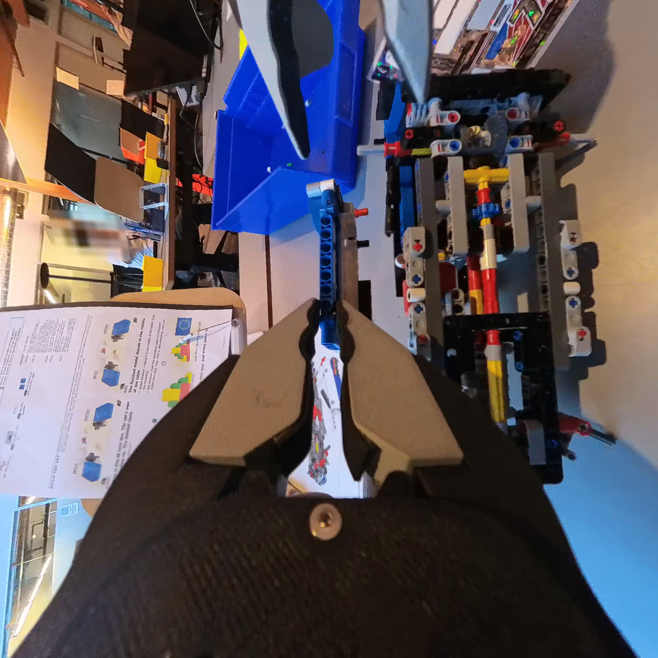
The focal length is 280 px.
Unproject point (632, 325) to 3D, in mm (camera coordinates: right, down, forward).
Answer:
(163, -2, 148)

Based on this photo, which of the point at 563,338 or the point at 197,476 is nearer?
the point at 197,476

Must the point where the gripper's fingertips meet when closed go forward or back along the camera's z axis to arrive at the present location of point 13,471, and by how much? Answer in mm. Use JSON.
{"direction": "forward", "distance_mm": 252}

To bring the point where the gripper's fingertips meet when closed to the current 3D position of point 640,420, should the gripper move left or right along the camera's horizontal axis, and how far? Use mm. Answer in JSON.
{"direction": "right", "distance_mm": 163}

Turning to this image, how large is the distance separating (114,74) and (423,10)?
764.1 centimetres

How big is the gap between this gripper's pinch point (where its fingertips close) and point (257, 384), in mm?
79

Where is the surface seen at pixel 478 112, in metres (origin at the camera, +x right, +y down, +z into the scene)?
(0.088, -0.128, 0.163)

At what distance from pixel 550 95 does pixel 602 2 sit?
0.069 metres

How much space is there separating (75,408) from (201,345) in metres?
0.201

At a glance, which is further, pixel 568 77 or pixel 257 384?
pixel 568 77

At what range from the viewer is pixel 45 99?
15.512 ft

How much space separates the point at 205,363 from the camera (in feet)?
1.463

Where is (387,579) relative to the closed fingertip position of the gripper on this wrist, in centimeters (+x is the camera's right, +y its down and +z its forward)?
(0.9, 5.4, -10.9)

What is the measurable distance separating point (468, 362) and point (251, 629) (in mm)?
140

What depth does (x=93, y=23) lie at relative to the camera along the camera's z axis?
4848 millimetres

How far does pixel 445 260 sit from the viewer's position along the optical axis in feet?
0.535

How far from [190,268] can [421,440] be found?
195.0 centimetres

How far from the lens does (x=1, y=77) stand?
4.381 m

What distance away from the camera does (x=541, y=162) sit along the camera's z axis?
14.9cm

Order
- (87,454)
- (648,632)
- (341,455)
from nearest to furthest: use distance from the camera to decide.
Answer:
(648,632), (341,455), (87,454)

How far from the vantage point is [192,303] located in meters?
0.474

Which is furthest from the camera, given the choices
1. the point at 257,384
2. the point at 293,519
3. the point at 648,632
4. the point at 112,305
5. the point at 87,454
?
the point at 112,305

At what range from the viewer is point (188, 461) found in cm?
6.4

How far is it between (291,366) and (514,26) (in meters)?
0.295

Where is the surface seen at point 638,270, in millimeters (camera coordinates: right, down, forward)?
(165, -31, 147)

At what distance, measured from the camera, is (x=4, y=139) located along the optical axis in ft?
13.846

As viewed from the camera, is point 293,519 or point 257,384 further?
point 257,384
